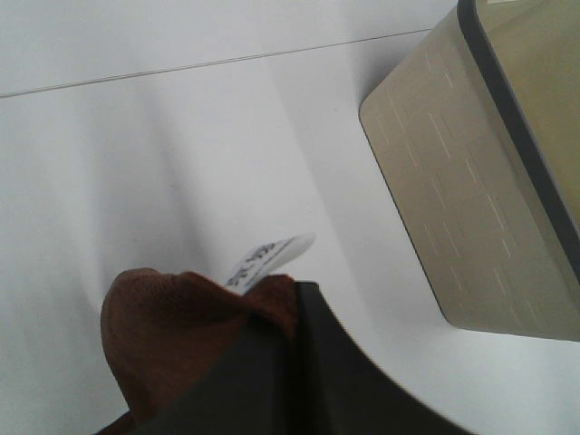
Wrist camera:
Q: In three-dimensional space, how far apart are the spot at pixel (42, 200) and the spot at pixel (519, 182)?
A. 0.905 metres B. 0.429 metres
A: B
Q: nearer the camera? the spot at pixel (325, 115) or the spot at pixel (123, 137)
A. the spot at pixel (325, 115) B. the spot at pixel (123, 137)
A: B
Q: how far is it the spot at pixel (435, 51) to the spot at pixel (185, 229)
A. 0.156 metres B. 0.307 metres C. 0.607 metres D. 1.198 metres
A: B
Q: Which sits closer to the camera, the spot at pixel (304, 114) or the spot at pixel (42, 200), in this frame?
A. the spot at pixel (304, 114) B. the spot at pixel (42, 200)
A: B
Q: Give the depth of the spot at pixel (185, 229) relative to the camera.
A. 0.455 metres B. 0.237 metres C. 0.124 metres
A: A
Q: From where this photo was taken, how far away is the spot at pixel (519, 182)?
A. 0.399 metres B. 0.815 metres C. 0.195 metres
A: A
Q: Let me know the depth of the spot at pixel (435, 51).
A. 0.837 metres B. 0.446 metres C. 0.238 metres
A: B
